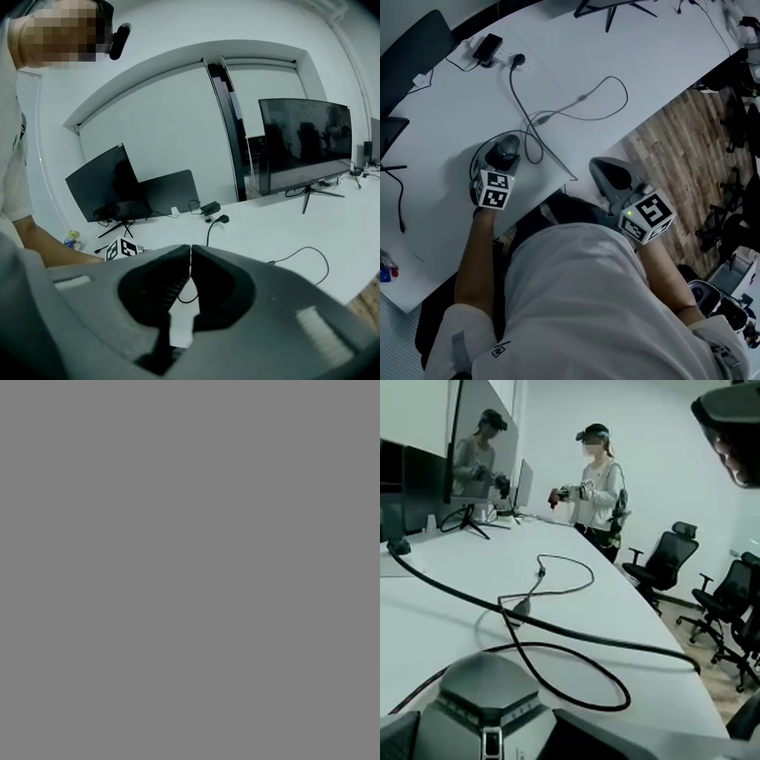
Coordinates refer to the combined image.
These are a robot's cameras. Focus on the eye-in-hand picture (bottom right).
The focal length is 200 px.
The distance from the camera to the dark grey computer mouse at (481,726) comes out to 7 cm.
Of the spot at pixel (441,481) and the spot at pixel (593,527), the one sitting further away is the spot at pixel (593,527).
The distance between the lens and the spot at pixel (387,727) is 4 cm.
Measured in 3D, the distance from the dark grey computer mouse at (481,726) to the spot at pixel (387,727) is 5 cm.
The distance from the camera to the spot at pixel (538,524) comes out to 123 cm.
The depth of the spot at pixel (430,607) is 17 cm.
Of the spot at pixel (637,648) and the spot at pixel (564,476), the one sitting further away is the spot at pixel (564,476).
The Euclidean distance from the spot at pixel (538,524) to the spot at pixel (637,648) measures 112 cm.
